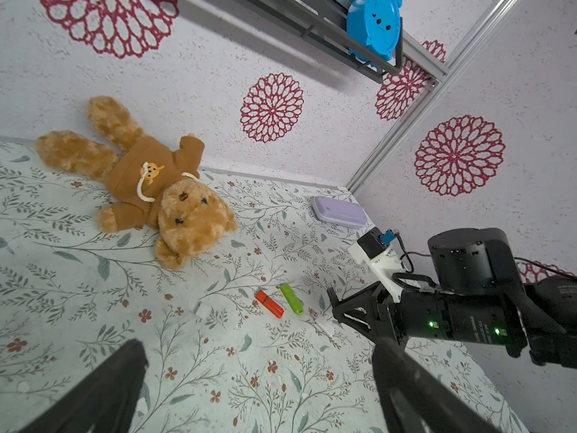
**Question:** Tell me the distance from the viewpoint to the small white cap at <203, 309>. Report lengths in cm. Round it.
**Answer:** It's roughly 36cm from the lens.

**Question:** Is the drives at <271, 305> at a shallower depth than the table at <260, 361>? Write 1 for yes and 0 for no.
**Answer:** 0

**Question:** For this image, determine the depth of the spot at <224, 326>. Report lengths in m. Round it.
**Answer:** Roughly 0.37m from the viewpoint.

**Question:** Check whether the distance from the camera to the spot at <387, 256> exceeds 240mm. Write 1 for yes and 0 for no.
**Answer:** 1

